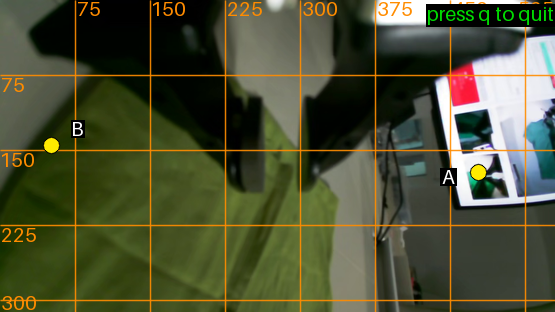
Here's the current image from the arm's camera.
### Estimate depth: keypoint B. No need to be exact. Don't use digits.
Eighty-one millimetres.

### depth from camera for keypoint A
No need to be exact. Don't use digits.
Five hundred fifty-eight millimetres.

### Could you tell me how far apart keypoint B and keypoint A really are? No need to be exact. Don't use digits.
Seven hundred thirty-eight millimetres.

